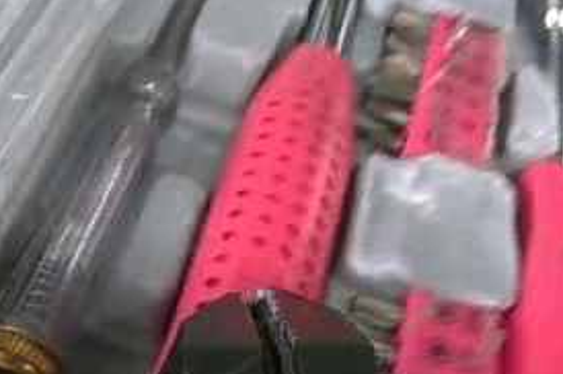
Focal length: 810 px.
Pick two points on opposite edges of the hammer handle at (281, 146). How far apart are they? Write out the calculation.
Real span ~ 2.3 cm
Endpoints: (239, 132), (352, 170)
Span in the image = sqrt((352 - 239)**2 + (170 - 132)**2) = 119 px
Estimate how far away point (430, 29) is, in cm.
18.1
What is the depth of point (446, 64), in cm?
17.1
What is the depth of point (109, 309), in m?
0.126
